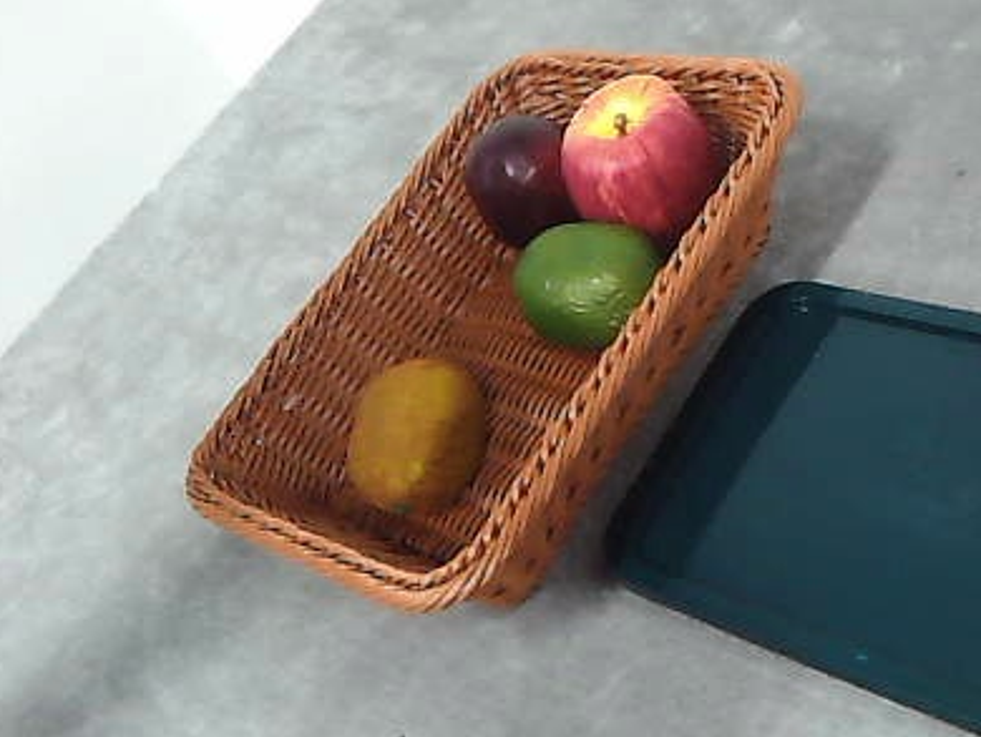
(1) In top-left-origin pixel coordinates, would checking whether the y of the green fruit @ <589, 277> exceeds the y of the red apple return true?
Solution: yes
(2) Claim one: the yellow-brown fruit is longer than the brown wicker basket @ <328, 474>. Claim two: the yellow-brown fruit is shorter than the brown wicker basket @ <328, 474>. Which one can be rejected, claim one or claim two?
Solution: claim one
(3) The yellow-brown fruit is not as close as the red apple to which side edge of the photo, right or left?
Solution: right
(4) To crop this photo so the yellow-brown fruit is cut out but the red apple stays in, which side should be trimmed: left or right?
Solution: left
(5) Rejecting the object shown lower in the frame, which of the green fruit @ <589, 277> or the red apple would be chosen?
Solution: the red apple
